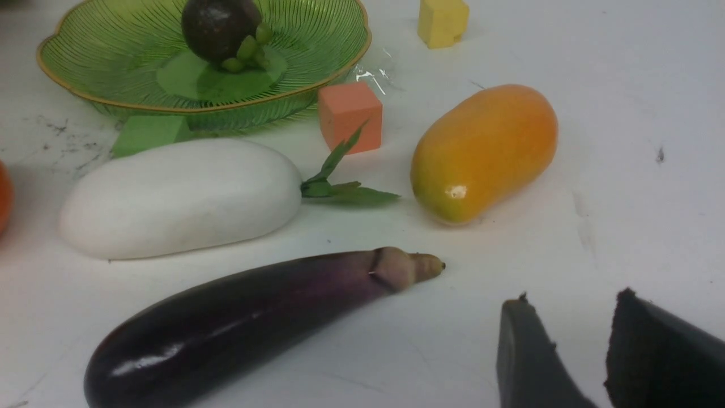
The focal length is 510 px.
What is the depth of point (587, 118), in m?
0.39
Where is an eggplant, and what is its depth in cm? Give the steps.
Pixel: (243, 323)
Edges: (213, 280), (259, 364)
Apparent size = √((259 − 213)² + (364 − 280)²) = 96 px
Actual size ≈ 4.0 cm
Depth = focal length × actual size / apparent size = 510 × 4.0 / 96 = 21.2 cm
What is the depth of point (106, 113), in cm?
35.1
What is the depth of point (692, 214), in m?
0.31
